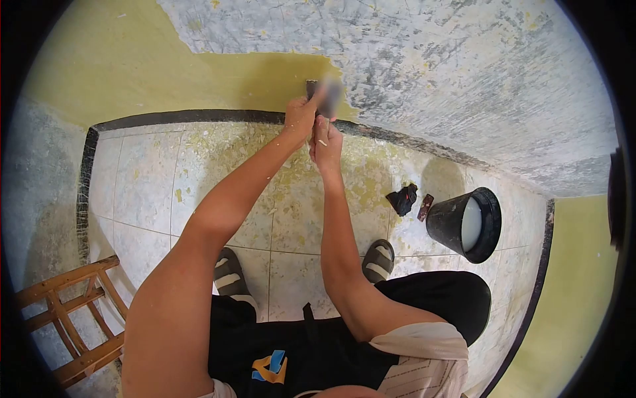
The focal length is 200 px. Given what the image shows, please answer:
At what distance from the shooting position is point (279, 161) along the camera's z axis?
374mm

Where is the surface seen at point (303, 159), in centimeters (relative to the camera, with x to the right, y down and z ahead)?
(-3.4, -13.1, 65.4)

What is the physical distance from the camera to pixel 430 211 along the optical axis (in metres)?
0.671

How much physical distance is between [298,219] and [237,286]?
29.6 centimetres

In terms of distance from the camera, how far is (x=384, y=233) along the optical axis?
2.194 ft

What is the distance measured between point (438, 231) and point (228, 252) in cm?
69.8

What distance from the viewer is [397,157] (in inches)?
26.86

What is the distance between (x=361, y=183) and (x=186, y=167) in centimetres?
62.2

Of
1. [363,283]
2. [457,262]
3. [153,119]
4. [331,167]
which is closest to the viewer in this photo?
[363,283]

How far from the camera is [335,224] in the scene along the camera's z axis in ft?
1.439

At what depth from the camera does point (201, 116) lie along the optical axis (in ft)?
1.905

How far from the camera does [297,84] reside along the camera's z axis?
0.401 m

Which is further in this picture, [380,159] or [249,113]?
[380,159]

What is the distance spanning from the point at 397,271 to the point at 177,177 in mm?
879

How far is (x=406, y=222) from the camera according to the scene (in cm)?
67.6

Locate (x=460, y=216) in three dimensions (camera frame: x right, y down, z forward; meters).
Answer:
(0.404, 0.045, 0.453)

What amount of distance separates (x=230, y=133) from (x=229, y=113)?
0.080 metres

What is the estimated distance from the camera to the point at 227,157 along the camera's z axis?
63.6 cm

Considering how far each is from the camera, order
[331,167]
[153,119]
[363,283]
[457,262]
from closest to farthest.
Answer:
[363,283], [331,167], [153,119], [457,262]

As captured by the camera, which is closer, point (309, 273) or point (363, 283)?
point (363, 283)

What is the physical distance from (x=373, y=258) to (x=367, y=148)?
0.370 meters

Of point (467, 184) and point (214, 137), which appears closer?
point (214, 137)

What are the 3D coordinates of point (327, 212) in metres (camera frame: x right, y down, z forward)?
(0.030, 0.029, 0.459)
